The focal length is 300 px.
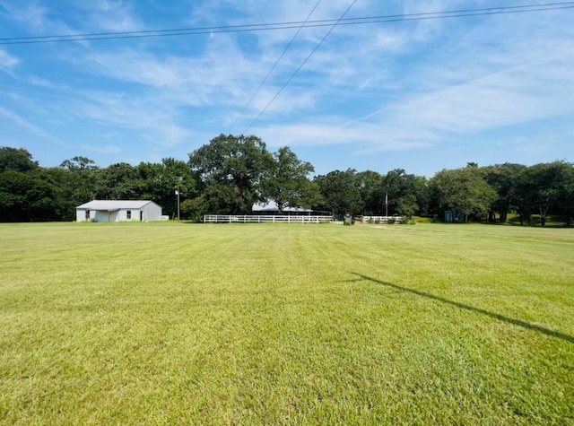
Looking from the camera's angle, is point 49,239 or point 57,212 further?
point 57,212

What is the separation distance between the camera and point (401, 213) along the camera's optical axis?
176ft

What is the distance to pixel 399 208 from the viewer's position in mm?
53625

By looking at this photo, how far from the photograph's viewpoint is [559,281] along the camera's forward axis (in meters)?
6.43

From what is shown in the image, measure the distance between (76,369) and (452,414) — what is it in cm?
327

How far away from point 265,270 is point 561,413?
19.0 feet

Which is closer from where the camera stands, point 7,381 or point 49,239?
point 7,381

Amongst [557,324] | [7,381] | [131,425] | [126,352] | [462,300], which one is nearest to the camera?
[131,425]

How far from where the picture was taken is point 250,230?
23328mm

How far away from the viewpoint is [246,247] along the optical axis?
1223cm

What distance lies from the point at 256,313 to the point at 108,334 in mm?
1853

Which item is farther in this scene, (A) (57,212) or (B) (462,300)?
(A) (57,212)

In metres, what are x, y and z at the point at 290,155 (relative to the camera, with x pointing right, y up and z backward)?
(0.46, 8.49, -44.88)

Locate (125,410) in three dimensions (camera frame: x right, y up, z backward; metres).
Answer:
(-1.22, -1.49, -2.29)

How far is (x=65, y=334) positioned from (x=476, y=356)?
464cm

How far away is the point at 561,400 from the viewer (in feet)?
7.93

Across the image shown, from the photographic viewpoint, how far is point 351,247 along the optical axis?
1231cm

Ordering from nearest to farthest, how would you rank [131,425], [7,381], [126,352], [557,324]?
[131,425], [7,381], [126,352], [557,324]

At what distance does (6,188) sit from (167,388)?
56.7 m

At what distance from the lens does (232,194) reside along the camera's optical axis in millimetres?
40906

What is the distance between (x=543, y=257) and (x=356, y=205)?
4509cm

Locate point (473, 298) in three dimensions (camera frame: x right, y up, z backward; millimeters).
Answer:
(3150, -1442, -5133)

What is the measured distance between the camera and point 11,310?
14.4 ft
